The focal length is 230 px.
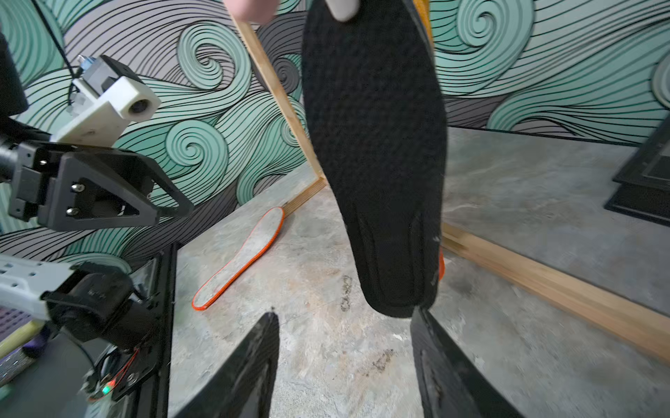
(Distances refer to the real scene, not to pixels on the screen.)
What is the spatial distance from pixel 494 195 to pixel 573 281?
18.4 cm

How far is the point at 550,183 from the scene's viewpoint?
0.35 m

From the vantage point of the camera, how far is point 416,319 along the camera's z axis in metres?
0.09

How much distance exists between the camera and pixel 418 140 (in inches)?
4.29

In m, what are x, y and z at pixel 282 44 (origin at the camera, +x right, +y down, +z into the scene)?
(-0.171, -0.446, 0.691)

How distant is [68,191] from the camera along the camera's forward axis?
0.21 m

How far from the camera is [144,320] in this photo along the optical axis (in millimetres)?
420

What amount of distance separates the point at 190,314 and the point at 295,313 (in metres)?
0.24

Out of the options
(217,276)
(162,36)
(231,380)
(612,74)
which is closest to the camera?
(231,380)

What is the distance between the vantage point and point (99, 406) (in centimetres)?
36.1

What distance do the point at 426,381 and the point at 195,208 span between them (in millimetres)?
787

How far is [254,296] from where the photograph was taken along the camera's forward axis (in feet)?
1.38

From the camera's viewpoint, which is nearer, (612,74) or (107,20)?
(612,74)

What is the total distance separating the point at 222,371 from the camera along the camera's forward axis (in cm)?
7.2

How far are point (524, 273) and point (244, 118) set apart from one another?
73.0cm

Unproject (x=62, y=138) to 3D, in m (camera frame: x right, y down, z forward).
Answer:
(-0.265, -0.060, 0.223)

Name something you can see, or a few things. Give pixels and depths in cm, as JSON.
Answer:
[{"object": "pale insole", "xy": [239, 256], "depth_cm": 52.4}]

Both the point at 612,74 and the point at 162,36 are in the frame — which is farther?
the point at 162,36
